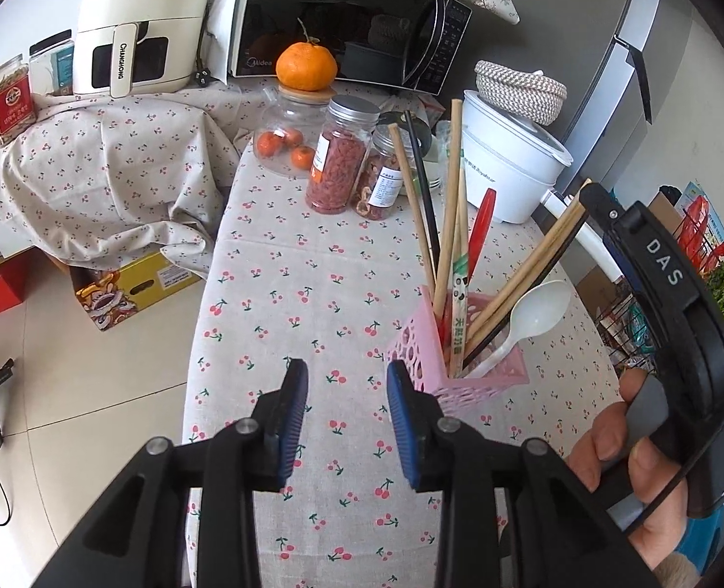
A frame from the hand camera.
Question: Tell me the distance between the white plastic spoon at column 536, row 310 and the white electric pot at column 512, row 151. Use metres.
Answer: Approx. 0.332 meters

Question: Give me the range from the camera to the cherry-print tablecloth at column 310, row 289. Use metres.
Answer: Approx. 0.297 meters

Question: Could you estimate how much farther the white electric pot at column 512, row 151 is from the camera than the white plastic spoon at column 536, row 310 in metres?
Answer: Approx. 0.208 meters

